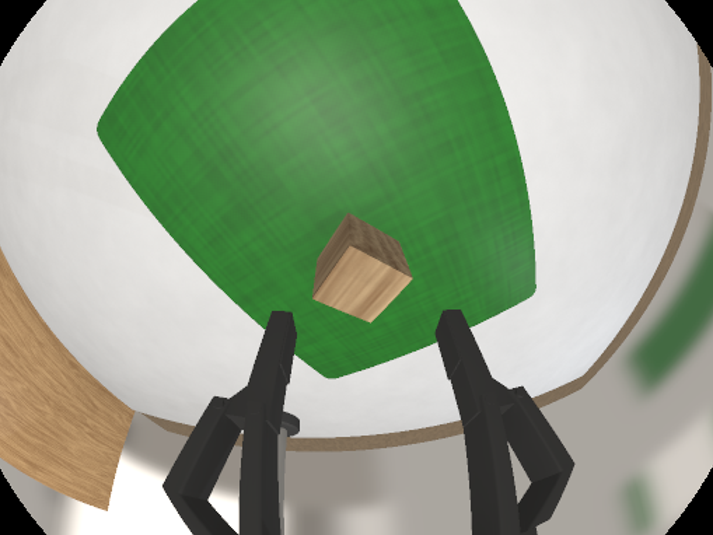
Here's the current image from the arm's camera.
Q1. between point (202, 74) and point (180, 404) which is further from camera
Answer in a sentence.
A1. Of point (202, 74) and point (180, 404), the one with the larger depth is point (180, 404).

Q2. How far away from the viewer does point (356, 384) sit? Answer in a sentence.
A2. In camera coordinates, point (356, 384) has a depth of 279 mm.

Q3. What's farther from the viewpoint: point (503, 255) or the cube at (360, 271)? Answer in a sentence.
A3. In terms of distance to the camera, between point (503, 255) and the cube at (360, 271) the larger belongs to point (503, 255).

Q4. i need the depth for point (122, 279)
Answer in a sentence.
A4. The image puts point (122, 279) at a depth of 174 mm.

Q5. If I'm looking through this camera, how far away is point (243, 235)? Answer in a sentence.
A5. The camera is separated from point (243, 235) by 160 mm.

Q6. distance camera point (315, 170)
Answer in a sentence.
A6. Seen from the camera, point (315, 170) lies at a depth of 138 mm.

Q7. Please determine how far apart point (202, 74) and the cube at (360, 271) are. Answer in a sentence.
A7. The distance of point (202, 74) from the cube at (360, 271) is about 147 mm.

